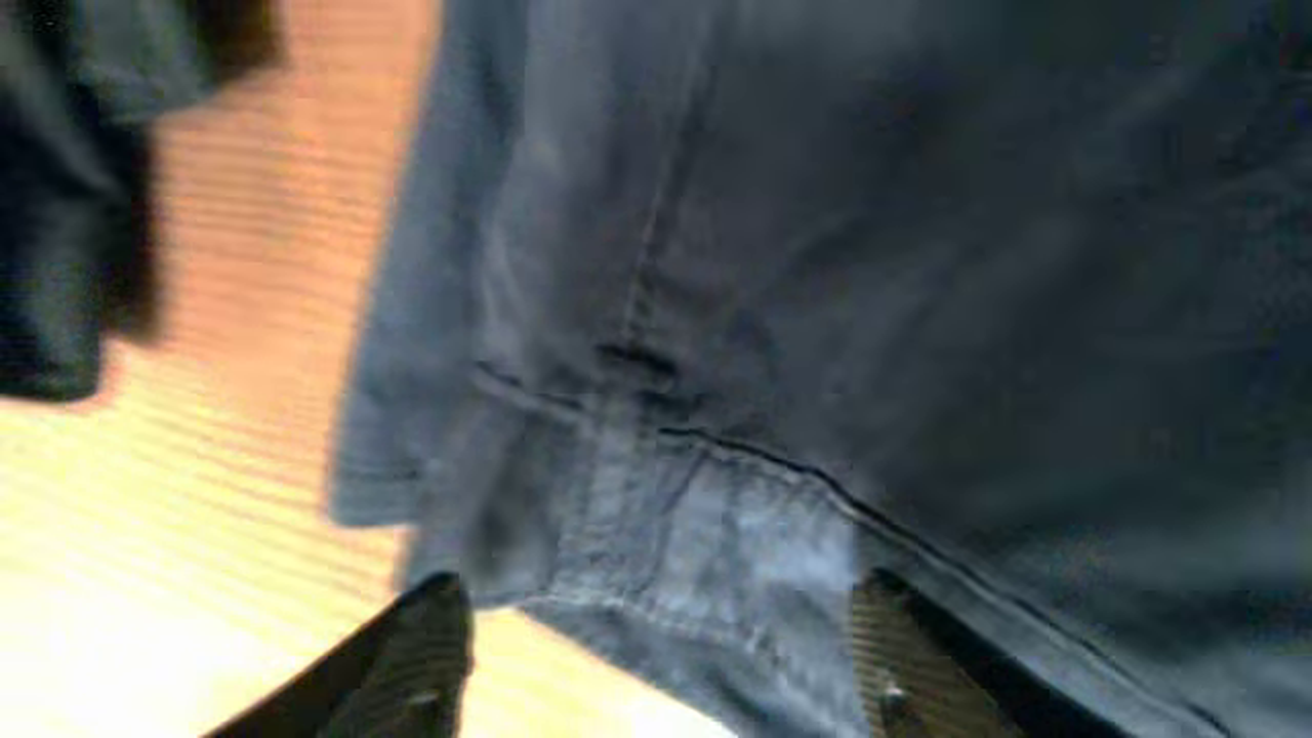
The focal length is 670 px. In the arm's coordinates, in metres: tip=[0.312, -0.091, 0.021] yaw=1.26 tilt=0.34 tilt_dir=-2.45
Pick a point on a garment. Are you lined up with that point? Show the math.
Garment: at (841, 314)
Spot straight below the gripper: (677, 560)
Error right in the picture ≈ 0.022 m
Error up in the picture ≈ 0.040 m
Picture right, in the arm's axes = (cos(yaw), sin(yaw)) = (cos(1.26), sin(1.26)) = (0.306, 0.952)
Picture up, in the arm's axes = (-sin(yaw), cos(yaw)) = (-0.952, 0.306)
Move = error right × picture right + error up × picture up = 0.022 × (0.306, 0.952) + 0.040 × (-0.952, 0.306) = (-0.031, 0.033) m
New position = tip + move = (0.312, -0.091) + (-0.031, 0.033) = (0.281, -0.058) m
Length of the move = √((-0.031)² + 0.033²) = 0.045 m
Lined up (within 0.02 m)? 0.045 ≥ 0.02, so no
